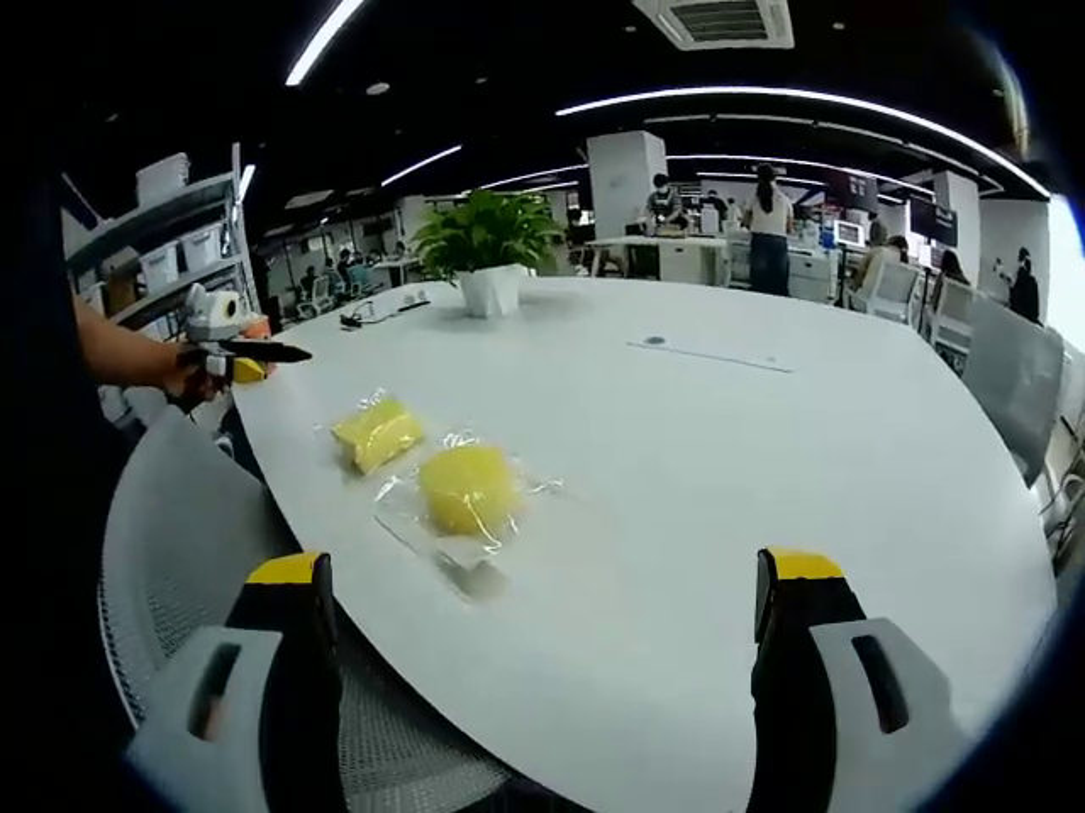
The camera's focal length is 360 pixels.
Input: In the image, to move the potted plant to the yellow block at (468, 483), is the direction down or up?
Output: down
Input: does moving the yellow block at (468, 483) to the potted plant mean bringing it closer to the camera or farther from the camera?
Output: farther
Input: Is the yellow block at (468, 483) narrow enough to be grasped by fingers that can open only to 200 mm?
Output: yes
